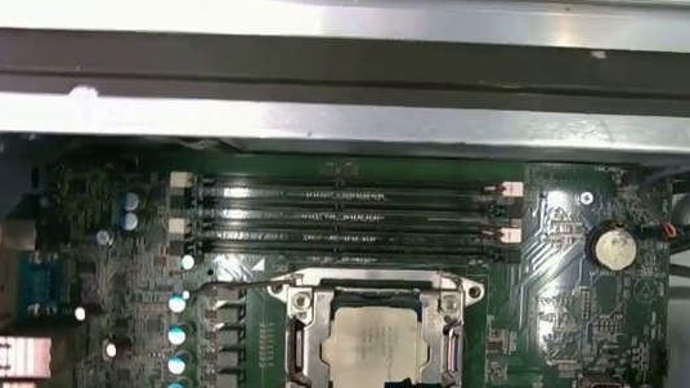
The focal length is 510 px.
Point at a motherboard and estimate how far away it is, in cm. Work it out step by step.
Pixel: (219, 306)
Opposite edges: (6, 326), (663, 340)
Size in the image = √((663 - 6)² + (340 - 326)²) = 657 px
True size ≈ 31.1 cm
Distance = focal length × true size / size in the image = 510 × 31.1 / 657 = 24.1 cm
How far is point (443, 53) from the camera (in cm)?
9.5
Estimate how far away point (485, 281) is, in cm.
25.0
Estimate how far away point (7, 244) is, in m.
0.219
